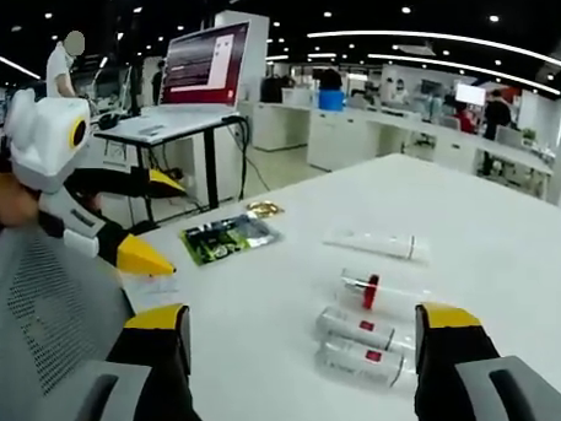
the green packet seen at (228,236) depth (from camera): 44.9 centimetres
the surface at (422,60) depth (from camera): 438.7 centimetres
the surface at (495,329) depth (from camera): 23.1 centimetres
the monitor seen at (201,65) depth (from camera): 60.4 centimetres
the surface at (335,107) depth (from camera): 297.6 centimetres
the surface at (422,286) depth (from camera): 33.0 centimetres
